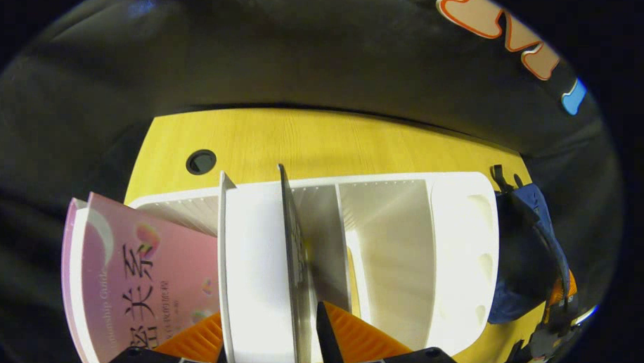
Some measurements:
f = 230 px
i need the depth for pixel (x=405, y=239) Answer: 22.4 cm
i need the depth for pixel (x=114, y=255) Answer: 7.6 cm
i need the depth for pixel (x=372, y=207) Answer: 24.4 cm
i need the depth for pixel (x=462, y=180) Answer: 20.6 cm
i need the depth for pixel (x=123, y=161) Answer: 35.7 cm
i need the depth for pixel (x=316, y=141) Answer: 39.9 cm
